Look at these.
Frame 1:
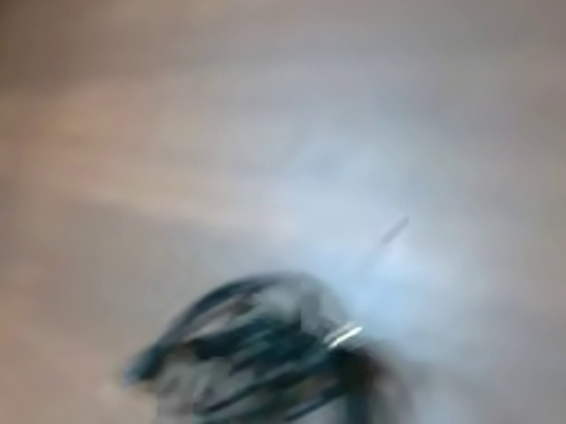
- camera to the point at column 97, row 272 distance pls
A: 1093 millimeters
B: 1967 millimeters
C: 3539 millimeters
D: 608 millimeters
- D
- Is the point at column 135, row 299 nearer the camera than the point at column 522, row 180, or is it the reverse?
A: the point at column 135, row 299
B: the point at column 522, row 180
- B
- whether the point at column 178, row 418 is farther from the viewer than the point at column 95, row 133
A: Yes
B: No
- B
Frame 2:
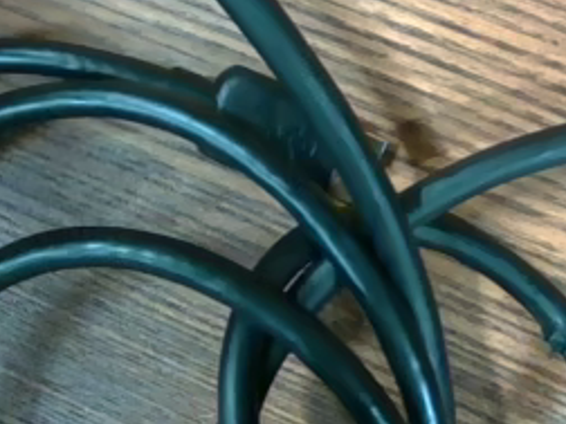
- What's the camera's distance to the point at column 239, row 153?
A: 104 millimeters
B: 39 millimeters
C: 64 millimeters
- A
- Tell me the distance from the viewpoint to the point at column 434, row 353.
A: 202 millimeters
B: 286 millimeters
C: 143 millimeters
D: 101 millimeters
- D
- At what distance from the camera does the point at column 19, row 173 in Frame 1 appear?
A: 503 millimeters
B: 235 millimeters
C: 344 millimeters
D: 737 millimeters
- D
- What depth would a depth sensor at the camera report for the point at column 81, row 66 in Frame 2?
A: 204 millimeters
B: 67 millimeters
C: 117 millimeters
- C
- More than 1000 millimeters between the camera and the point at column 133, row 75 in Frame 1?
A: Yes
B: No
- B
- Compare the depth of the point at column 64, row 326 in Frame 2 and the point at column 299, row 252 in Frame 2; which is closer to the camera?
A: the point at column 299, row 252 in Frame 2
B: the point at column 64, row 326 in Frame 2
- A
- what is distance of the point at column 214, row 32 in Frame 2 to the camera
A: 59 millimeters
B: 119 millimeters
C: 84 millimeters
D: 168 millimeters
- B
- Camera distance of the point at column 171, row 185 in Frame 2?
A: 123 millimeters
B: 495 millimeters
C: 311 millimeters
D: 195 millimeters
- A
